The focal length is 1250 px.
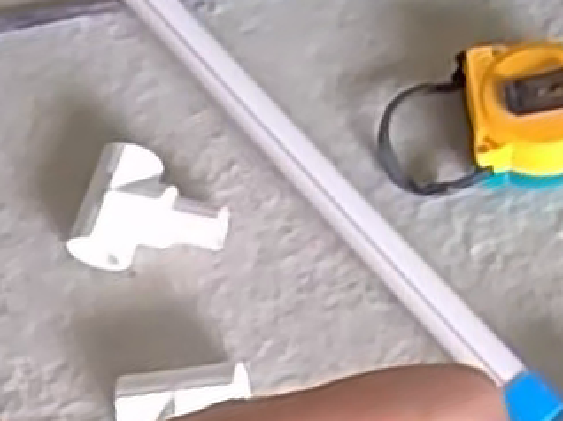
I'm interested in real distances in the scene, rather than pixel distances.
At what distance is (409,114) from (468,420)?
0.401 m

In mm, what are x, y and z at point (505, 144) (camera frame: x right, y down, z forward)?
(100, -30, 558)

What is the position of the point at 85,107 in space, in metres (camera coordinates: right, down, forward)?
(-0.097, -0.051, 0.634)

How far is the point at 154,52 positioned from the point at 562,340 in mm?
253

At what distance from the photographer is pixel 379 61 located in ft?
2.059

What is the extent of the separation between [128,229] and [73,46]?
12.6cm

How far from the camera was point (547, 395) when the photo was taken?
1.682 feet

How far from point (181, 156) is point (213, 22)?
0.260 feet

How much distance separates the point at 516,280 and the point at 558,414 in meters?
0.077

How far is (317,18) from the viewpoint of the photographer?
2.112ft

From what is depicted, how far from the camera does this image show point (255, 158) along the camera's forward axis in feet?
1.997

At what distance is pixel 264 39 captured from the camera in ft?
2.111

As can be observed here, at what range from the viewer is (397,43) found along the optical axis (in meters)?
0.630

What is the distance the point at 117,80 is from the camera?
2.101 ft

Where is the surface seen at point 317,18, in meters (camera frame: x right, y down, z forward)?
(0.019, -0.097, 0.644)

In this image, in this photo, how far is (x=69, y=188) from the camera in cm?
61.3

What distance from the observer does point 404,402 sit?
219 millimetres
